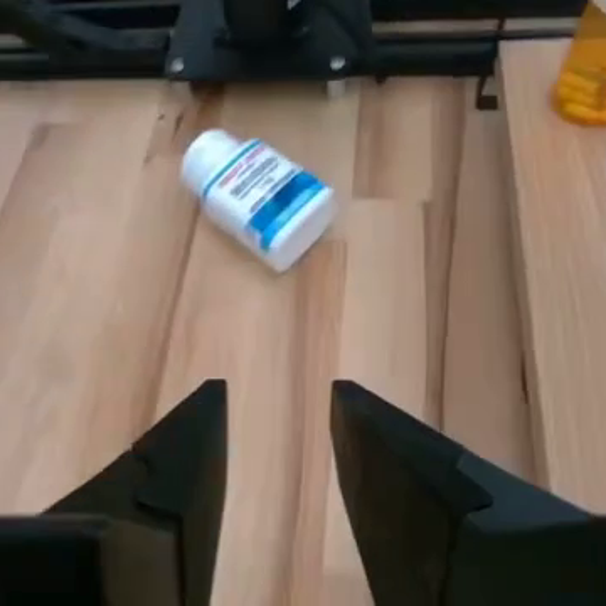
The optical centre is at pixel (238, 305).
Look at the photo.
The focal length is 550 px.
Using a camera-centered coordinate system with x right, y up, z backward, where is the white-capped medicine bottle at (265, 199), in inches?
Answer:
[0.7, 2.2, -11.5]
